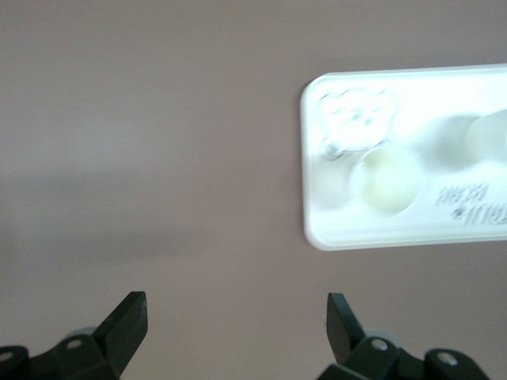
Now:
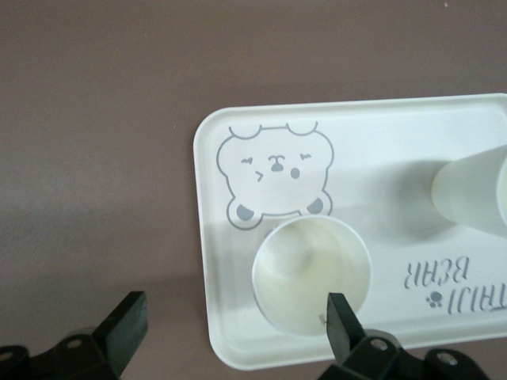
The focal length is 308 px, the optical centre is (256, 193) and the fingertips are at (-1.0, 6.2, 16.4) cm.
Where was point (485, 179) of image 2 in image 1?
[502, 128]
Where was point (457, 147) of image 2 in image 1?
[487, 106]
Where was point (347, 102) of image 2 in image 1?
[409, 71]
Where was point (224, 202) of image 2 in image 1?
[318, 141]
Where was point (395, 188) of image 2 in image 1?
[438, 135]
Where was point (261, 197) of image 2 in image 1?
[344, 138]
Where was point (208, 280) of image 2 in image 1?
[307, 193]
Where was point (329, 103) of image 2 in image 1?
[395, 72]
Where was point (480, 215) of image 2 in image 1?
[498, 155]
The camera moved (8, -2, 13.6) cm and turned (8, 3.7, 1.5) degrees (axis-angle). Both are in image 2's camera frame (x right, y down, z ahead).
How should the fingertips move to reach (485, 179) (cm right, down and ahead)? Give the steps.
In image 1: (502, 128)
Lens distortion: small, but there's too little parallax to triangulate reliably
Depth by eye ≈ 21.4 cm
Right of the camera ≈ 16.1 cm
Down from the camera ≈ -1.0 cm
Offset = (right, down, depth) - fingertips = (16.1, -1.0, 21.4) - (-1.0, 6.2, 16.4) = (17.1, -7.2, 5.0) cm
Would closing now pinch that exact spot? no
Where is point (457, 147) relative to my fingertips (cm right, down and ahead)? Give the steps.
In image 1: (487, 106)
Lens distortion: small
Corrected for the turn = (487, 106) rotated by (-8, -3.7, -1.5) degrees = (450, 148)
Disparity in x = 450 - 457 = -7 px, too small to triangulate
Depth by eye ≈ 28.3 cm
Right of the camera ≈ 18.7 cm
Down from the camera ≈ -4.3 cm
Offset = (right, down, depth) - fingertips = (18.7, -4.3, 28.3) - (-1.0, 6.2, 16.4) = (19.7, -10.5, 11.9) cm
Would closing now pinch that exact spot? no
